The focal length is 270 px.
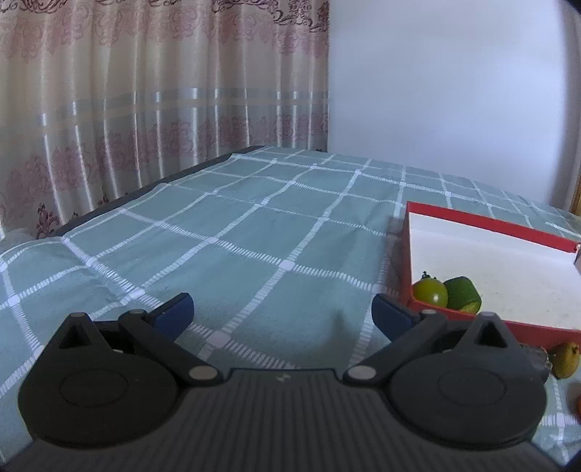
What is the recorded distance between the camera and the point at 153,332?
0.077 m

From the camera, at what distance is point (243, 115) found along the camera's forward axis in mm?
911

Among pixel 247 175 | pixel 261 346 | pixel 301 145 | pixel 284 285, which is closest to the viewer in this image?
pixel 261 346

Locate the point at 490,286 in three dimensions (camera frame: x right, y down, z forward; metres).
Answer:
(0.208, 0.056, 0.208)

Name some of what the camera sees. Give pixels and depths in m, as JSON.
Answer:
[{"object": "checked cloth", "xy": [254, 236], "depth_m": 0.295}]

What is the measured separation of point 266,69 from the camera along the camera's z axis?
0.935 meters

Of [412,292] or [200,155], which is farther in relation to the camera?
[200,155]

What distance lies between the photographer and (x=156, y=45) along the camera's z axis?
63.7cm

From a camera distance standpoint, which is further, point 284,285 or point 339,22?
point 339,22

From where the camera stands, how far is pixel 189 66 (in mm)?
722

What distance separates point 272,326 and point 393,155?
3.728 feet

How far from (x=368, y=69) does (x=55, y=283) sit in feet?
4.250

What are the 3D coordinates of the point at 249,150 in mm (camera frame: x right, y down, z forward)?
(-90, -210, 687)

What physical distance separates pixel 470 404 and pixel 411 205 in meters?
0.300

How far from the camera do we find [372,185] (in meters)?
0.448

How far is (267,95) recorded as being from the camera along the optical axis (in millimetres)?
986

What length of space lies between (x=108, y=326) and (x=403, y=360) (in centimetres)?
10.0

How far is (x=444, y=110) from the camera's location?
88.6 cm
